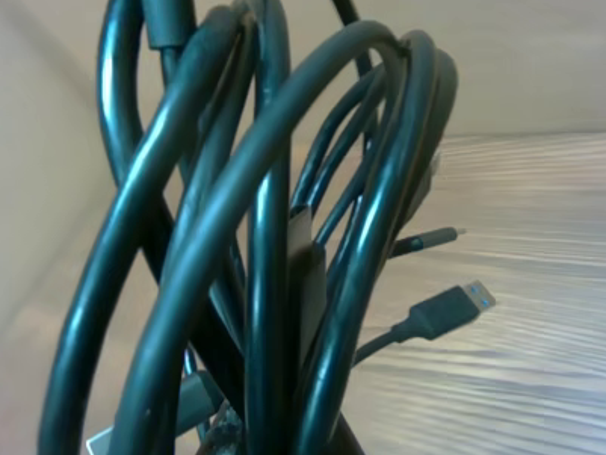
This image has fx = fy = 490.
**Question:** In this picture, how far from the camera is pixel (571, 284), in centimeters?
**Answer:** 42.6 centimeters or so.

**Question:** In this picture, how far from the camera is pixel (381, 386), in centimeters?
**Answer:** 46.0 centimeters or so.

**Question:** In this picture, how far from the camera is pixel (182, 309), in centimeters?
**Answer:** 6.7 centimeters or so.

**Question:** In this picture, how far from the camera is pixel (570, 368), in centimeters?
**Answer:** 38.8 centimeters or so.

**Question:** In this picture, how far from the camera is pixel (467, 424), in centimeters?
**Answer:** 40.3 centimeters or so.

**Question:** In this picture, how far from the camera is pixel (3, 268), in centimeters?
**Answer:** 89.6 centimeters or so.

